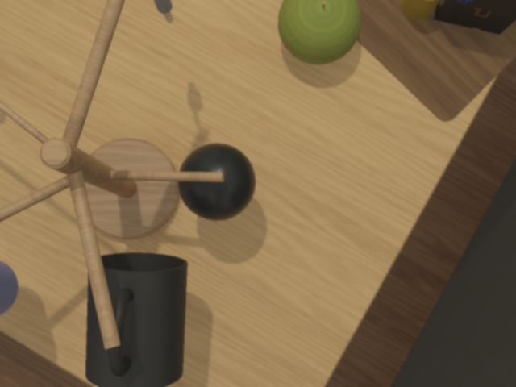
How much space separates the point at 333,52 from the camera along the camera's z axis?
57.0 centimetres

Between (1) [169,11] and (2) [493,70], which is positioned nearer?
(1) [169,11]

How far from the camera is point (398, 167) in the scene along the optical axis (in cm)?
61.3

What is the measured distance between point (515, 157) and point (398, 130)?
956 millimetres

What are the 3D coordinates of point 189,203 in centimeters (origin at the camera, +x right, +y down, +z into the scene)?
(-5.6, 0.8, 50.6)

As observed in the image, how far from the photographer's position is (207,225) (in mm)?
608

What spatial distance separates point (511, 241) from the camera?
118.9 cm

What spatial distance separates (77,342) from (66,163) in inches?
10.72

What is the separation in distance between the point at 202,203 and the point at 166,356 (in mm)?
122

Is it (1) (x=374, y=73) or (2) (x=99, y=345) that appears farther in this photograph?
(1) (x=374, y=73)

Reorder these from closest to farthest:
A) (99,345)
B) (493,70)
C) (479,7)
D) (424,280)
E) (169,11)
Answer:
(99,345), (169,11), (479,7), (493,70), (424,280)

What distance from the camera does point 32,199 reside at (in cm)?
44.3

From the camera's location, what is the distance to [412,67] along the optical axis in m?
0.621

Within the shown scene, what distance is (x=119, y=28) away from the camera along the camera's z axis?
62.8 centimetres

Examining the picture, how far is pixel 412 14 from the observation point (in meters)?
0.615

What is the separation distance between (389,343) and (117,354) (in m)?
1.100

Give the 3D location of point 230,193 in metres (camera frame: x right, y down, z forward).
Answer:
(-0.022, 0.000, 0.495)

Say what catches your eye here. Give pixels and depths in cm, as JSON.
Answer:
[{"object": "mug", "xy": [143, 322], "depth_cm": 45.0}]
